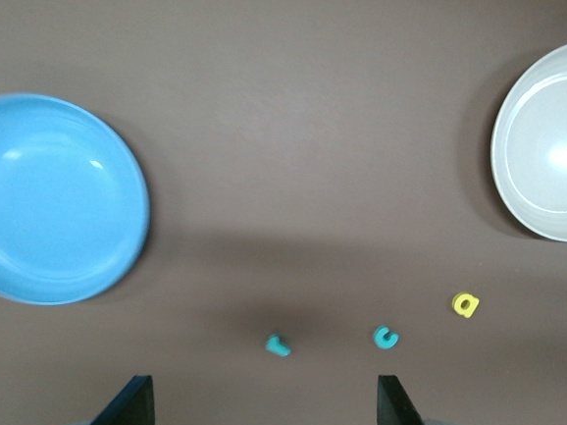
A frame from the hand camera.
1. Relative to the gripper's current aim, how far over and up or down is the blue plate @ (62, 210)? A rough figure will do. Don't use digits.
Left by two hundred eighteen millimetres, up by seventy-three millimetres.
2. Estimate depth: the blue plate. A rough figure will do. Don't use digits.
Three hundred seventy-seven millimetres.
